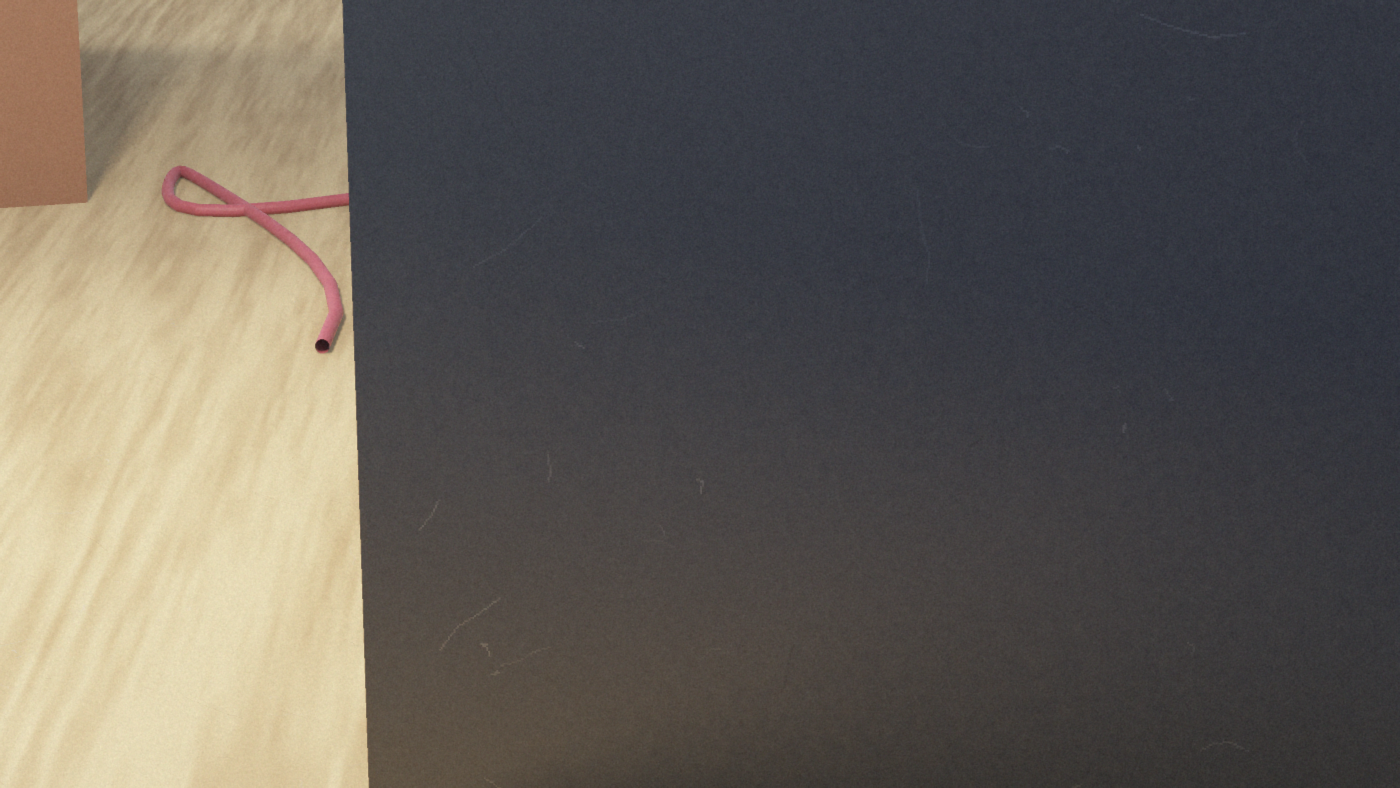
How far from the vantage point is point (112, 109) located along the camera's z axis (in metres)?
1.413

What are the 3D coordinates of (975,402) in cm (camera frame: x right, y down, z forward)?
(4.8, 0.1, 60.5)

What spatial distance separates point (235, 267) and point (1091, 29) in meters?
0.571

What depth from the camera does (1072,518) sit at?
1.993 ft

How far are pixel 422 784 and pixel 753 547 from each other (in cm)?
7.8

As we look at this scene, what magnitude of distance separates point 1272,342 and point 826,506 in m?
0.083

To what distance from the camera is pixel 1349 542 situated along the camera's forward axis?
1.970 ft

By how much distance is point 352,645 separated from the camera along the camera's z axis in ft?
2.436

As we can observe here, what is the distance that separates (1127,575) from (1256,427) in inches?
1.36

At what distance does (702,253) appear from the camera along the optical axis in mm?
607

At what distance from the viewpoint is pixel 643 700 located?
2.062ft

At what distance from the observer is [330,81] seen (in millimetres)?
1478

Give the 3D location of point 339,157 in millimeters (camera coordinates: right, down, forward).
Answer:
(-134, -88, 1304)

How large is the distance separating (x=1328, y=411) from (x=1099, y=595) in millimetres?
51

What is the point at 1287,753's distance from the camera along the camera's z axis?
2.006ft

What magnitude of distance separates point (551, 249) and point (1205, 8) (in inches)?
4.72

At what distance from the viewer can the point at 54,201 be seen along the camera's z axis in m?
1.219

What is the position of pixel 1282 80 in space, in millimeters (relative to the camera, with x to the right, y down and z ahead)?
(97, -52, 583)
